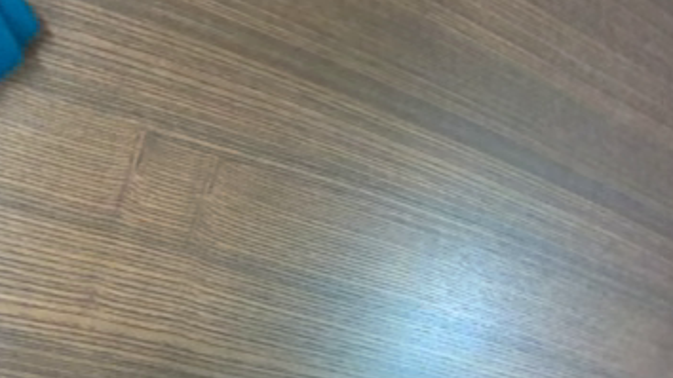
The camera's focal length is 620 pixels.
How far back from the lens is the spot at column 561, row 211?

Estimated at 0.393 m.

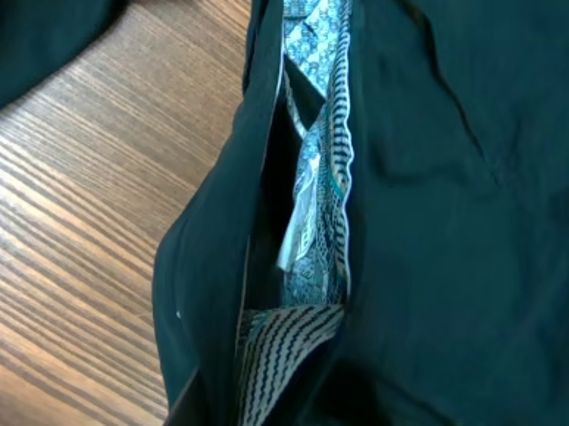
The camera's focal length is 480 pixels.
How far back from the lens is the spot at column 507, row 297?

Estimated at 0.307 m.

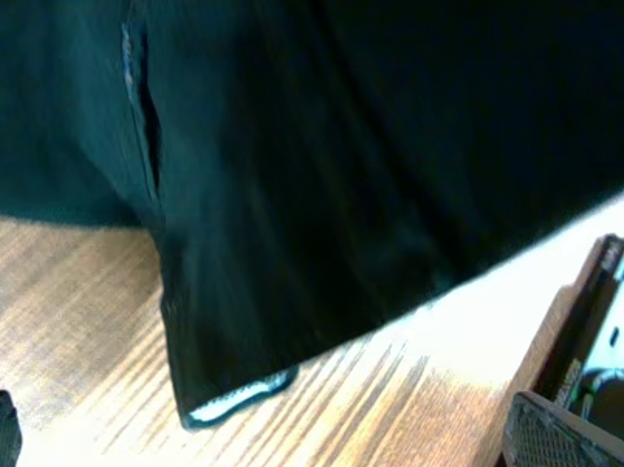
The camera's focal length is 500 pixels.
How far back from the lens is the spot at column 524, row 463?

Estimated at 0.092 m.

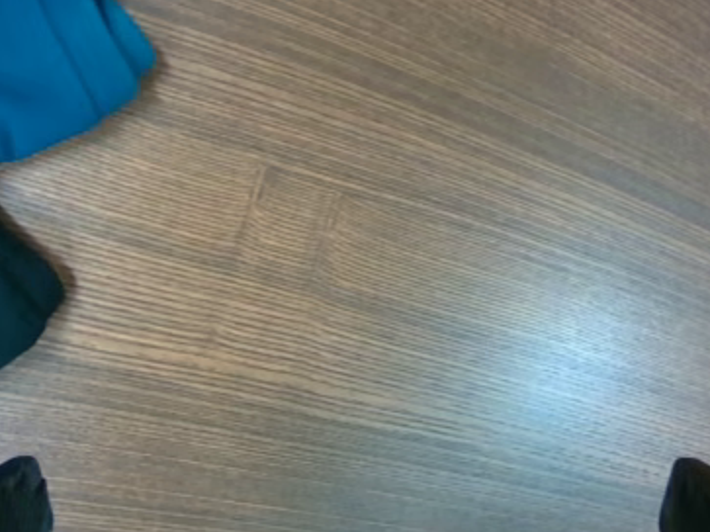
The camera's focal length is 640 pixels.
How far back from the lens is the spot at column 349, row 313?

Estimated at 0.296 m.

